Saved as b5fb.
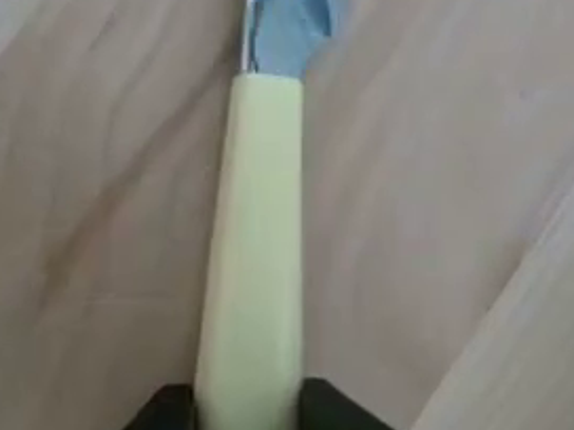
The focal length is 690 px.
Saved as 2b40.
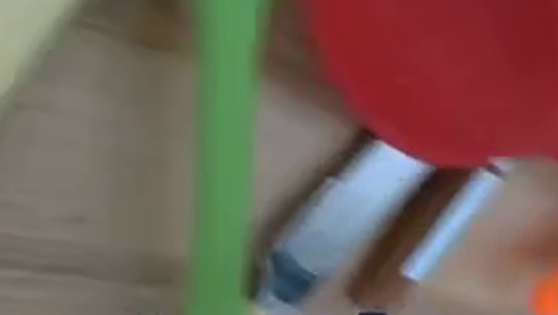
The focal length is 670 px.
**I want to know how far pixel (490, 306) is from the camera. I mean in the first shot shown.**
13 centimeters

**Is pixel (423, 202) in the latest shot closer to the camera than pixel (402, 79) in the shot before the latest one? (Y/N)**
N

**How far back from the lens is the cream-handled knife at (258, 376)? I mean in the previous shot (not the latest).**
10 centimeters

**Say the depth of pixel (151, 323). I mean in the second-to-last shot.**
10 centimeters

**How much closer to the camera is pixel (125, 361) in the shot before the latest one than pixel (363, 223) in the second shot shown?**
4 centimeters

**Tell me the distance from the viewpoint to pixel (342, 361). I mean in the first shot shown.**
12 centimeters

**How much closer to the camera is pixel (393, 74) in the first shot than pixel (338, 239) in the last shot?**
3 centimeters

